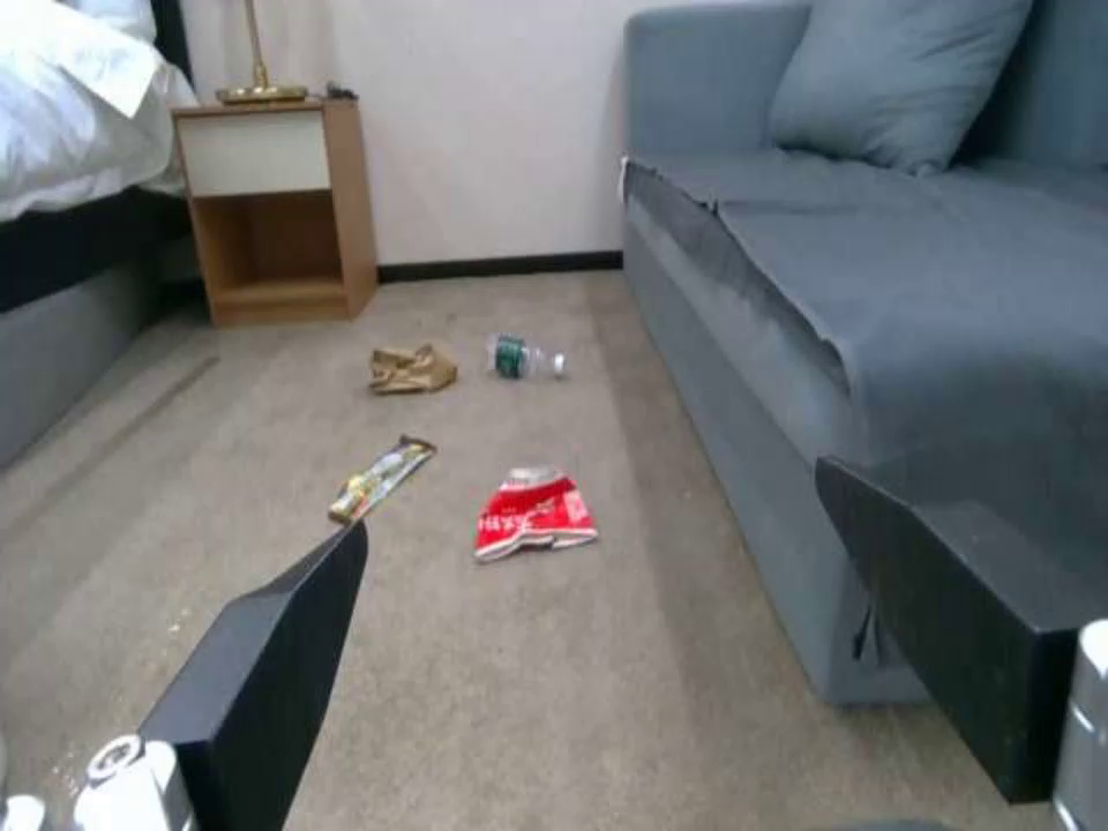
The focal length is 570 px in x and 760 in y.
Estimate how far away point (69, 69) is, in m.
1.125
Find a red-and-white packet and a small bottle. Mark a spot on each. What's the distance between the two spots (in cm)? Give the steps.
Red-and-white packet: pixel (537, 511), depth ≈ 77.8 cm
Small bottle: pixel (514, 359), depth ≈ 118.2 cm
Gap in the image plane ≈ 19.1 cm
Depth gap = 118.2 − 77.8 = 40.4 cm
Straight-line distance = √(gap in the image plane² + depth gap²) = √(19.1² + 40.4²) = 44.7 cm
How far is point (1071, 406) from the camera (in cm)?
39.5
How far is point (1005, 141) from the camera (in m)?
1.038
